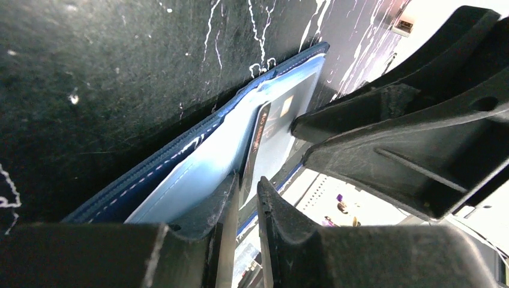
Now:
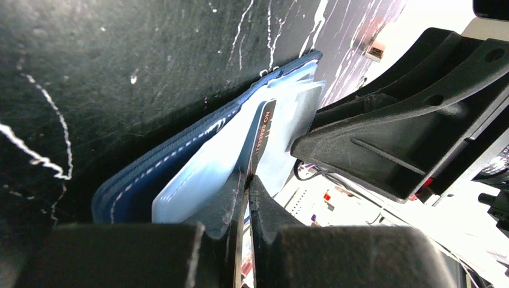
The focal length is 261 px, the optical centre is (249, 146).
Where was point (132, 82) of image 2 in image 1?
[74, 102]
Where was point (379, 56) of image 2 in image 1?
[408, 30]
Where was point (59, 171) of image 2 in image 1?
[3, 201]
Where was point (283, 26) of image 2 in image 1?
[272, 14]
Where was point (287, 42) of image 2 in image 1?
[282, 31]
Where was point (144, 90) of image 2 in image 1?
[93, 107]
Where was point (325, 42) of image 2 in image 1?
[335, 24]
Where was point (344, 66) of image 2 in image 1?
[364, 45]
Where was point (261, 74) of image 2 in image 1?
[251, 68]
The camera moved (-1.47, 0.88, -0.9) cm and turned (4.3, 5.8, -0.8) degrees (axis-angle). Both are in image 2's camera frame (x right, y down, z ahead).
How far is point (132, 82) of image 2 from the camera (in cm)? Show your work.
In image 1: (74, 102)
Lens distortion: small
Corrected for the turn = (74, 102) rotated by (-4.3, -5.8, 0.8) degrees = (36, 117)
Parallax in x = 36 - 132 = -96 px
Pixels from centre = 36 - 249 = -213 px
Depth = (focal length · move right - pixels from centre · move ahead) / parallax = (261 · (-1.47) - (-213) · (-0.9)) / (-96) = (-383.67 - 191.7) / (-96) = -575.37 / (-96) = 6.0 cm
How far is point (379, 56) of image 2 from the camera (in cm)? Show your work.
In image 1: (408, 30)
Lens distortion: small
Corrected for the turn = (408, 30) rotated by (-4.3, -5.8, 0.8) degrees = (371, 60)
Parallax in x = 371 - 379 = -8 px, too small to triangulate
Depth by eye ≈ 39.0 cm
